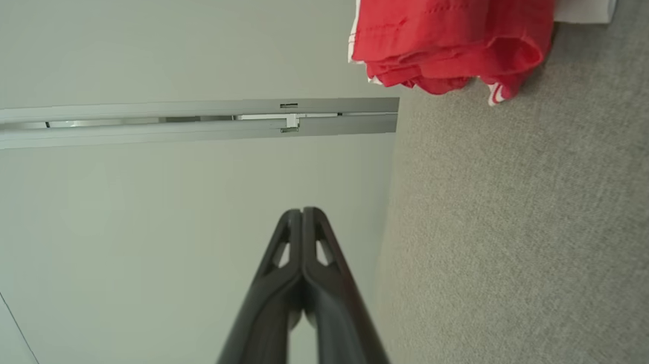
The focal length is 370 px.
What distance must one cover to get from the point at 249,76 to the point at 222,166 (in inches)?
6.79

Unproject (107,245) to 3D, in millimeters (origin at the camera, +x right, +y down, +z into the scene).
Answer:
(-431, 127, 691)

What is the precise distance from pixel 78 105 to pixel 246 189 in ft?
1.062

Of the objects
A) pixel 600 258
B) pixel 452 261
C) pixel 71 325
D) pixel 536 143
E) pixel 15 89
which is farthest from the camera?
pixel 71 325

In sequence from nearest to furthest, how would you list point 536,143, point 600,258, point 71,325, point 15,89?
1. point 600,258
2. point 536,143
3. point 15,89
4. point 71,325

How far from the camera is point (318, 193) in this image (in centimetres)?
73.4

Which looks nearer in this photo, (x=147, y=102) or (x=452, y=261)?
(x=452, y=261)

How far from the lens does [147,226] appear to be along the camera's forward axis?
691mm

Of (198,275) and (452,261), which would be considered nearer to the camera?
(452,261)

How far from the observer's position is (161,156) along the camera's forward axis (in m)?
0.644

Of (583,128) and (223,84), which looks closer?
(583,128)

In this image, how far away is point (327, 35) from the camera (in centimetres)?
61.7

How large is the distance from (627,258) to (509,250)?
0.076 metres

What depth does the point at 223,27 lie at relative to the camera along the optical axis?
583 mm

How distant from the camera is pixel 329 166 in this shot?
71.6 cm

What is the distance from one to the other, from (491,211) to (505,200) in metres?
0.016

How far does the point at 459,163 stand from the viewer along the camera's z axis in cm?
29.6

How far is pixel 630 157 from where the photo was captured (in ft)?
0.520

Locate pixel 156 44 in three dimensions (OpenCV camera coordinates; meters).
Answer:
(-0.271, -0.223, 0.574)

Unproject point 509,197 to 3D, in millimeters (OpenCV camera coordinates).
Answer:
(112, 9, 234)

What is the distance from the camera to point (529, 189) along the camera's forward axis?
0.714ft

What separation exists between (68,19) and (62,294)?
1.805ft

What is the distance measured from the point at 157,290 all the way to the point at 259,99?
466mm
